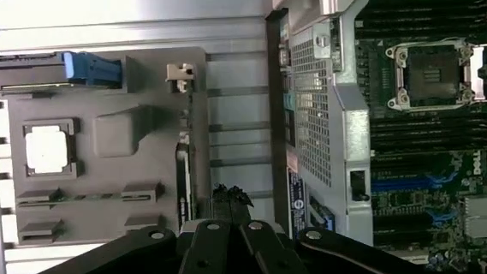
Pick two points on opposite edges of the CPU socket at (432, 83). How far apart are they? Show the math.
Physical span ≈ 7.5 cm
Edges: (431, 42), (434, 110)
Apparent span = √((434 − 431)² + (110 − 42)²) = 68 px
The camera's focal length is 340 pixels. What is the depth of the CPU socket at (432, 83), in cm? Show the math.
Depth = focal length × physical span ÷ apparent span = 340 × 7.5 ÷ 68 = 37.5 cm
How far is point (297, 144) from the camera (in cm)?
32.6
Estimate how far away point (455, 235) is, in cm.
37.5
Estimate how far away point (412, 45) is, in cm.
36.5
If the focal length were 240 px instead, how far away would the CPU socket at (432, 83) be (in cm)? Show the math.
Depth = focal length × physical span ÷ apparent span = 240 × 7.5 ÷ 68 = 26.5 cm
